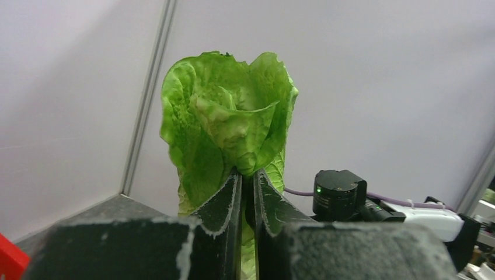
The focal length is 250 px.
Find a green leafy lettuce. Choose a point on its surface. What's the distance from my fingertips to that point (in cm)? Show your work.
Where the fingertips would meet: at (248, 172), depth: about 14.9 cm
Green leafy lettuce: at (229, 97), depth: about 13.0 cm
Forward = object depth - fingertip depth = 13.0 - 14.9 = -1.9 cm
Right of the fingertips: about -0.9 cm
Down from the fingertips: about -4.1 cm
Total distance = sqrt(forward^2 + right^2 + down^2) = sqrt((-1.9)^2 + (-0.9)^2 + (-4.1)^2) = 4.6 cm
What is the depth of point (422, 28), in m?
0.66
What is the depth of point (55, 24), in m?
0.53
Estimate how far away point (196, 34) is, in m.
0.81
